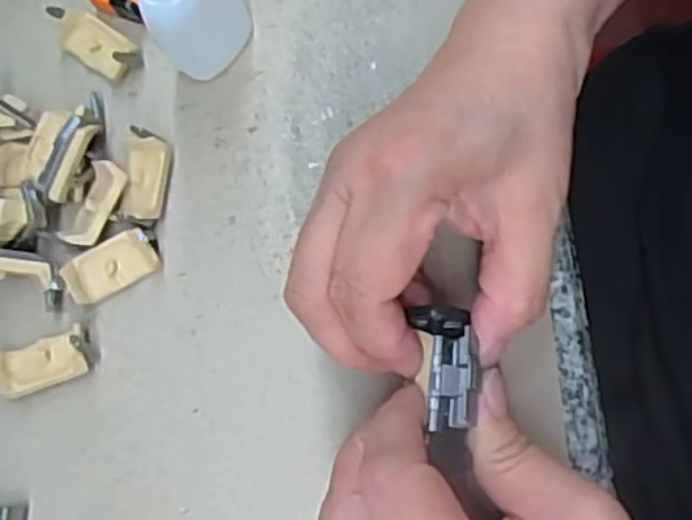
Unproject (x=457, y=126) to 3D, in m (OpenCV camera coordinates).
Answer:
(0.031, -0.037, 0.217)

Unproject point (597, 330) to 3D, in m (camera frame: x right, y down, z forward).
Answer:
(0.129, 0.036, 0.397)

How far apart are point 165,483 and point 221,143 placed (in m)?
0.12

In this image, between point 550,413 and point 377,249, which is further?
point 550,413

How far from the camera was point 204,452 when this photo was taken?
0.952ft

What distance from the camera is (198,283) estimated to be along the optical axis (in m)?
0.30

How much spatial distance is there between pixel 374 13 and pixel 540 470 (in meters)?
0.19

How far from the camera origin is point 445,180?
21.8 cm

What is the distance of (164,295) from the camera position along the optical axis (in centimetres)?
30.3

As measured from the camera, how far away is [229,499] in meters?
0.29

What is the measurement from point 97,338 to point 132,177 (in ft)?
0.20

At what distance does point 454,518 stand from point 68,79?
230 millimetres

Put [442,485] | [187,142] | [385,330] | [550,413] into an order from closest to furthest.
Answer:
[442,485], [385,330], [550,413], [187,142]

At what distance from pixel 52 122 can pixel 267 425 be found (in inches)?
5.19

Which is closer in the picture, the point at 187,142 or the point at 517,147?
the point at 517,147

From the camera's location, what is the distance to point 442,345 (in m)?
0.25

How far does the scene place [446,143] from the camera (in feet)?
0.71

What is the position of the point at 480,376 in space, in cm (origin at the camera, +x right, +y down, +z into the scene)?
(4.1, 3.5, 24.0)

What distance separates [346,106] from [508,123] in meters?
0.10

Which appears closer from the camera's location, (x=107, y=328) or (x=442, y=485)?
(x=442, y=485)

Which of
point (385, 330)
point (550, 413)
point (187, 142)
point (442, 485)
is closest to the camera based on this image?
point (442, 485)

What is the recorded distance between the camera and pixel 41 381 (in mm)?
296

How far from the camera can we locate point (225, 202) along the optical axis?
307mm
